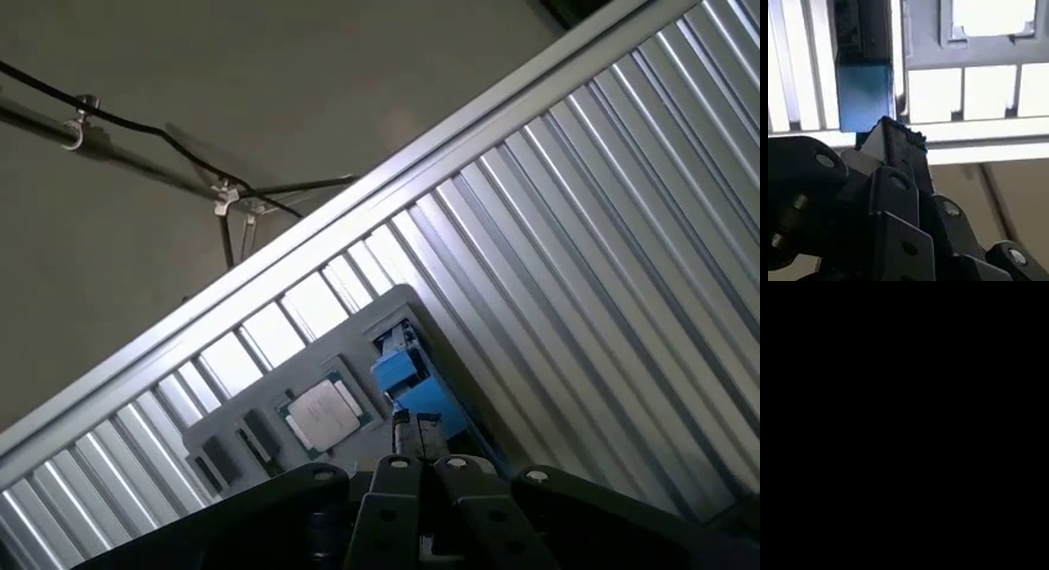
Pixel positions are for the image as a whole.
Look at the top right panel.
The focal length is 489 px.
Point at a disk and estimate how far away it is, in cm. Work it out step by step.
Location: (864, 96)
Edges: (839, 99), (891, 95)
Span in the image = √((891 − 839)² + (99 − 95)²) = 52 px
Actual span ≈ 1.9 cm
Distance = focal length × actual span ÷ span in the image = 489 × 1.9 ÷ 52 = 17.9 cm
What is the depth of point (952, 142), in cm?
37.5
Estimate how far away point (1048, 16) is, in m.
0.31
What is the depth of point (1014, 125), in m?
0.36
